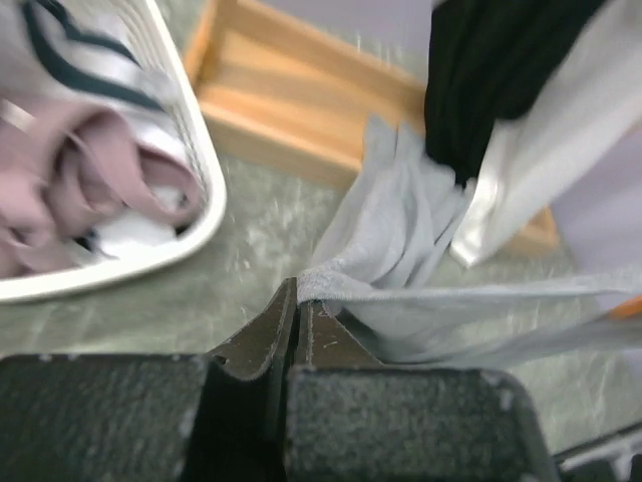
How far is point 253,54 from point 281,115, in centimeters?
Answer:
11.4
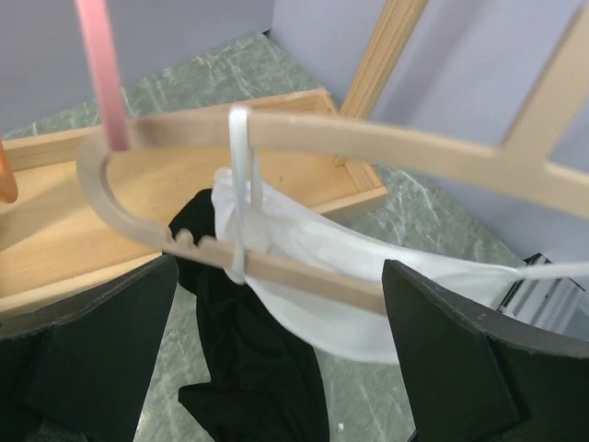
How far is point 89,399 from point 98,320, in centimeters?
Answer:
1.9
